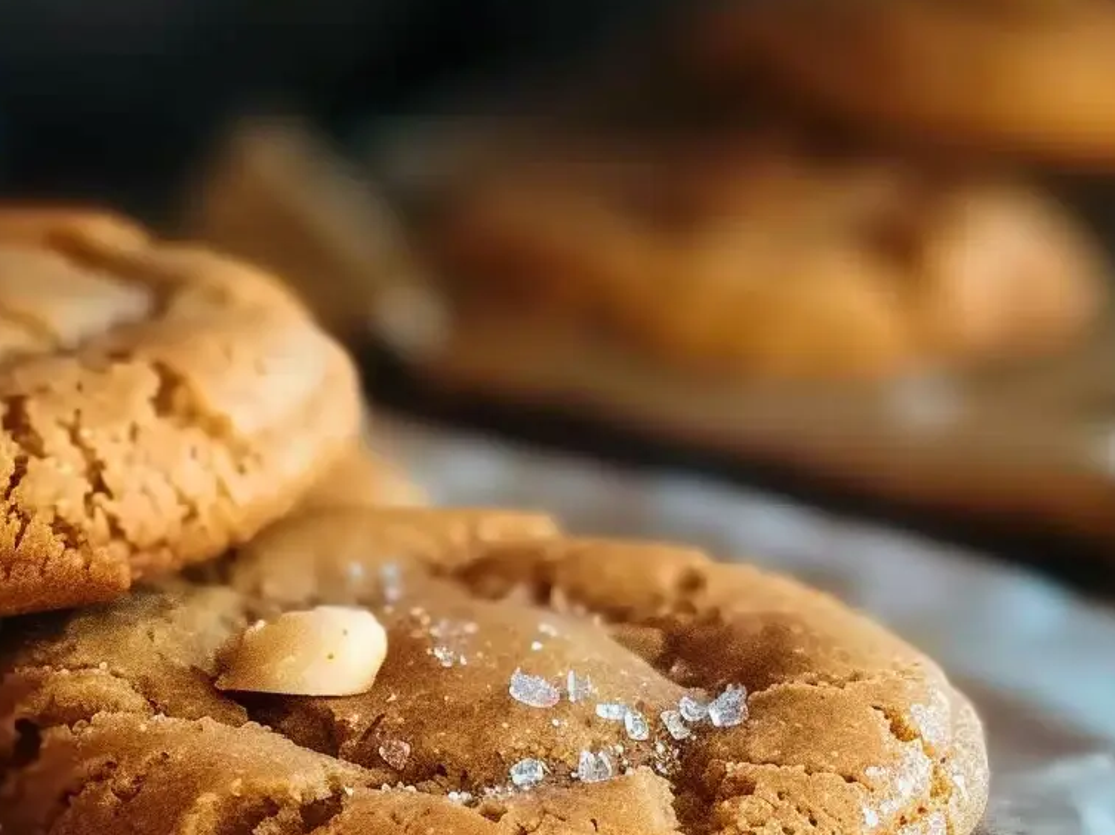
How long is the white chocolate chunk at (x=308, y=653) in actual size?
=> 0.012 m.
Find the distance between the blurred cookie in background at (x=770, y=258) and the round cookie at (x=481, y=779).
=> 0.172 m.
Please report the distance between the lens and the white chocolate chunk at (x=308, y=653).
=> 0.192 m.
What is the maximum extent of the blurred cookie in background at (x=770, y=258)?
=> 0.090 m.
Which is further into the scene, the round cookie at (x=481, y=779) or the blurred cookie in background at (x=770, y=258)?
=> The blurred cookie in background.
